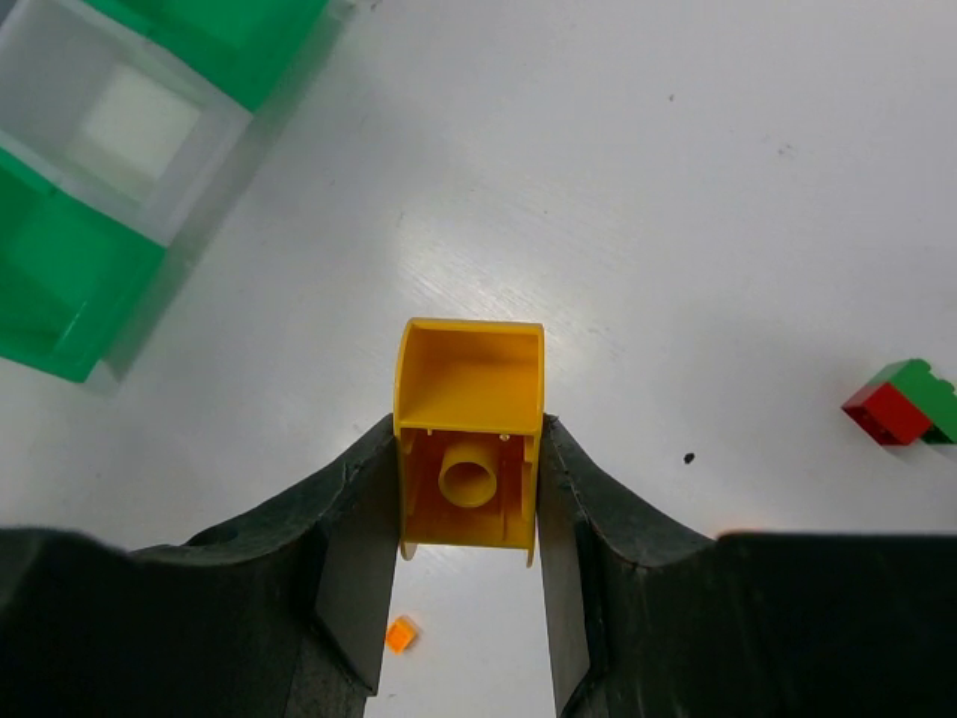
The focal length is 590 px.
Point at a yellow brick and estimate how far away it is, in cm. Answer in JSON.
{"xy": [467, 374], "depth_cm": 13.7}
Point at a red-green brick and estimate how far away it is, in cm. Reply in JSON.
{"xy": [897, 404], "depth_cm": 32.0}
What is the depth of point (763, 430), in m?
0.360
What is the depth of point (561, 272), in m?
0.399
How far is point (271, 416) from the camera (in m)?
0.429
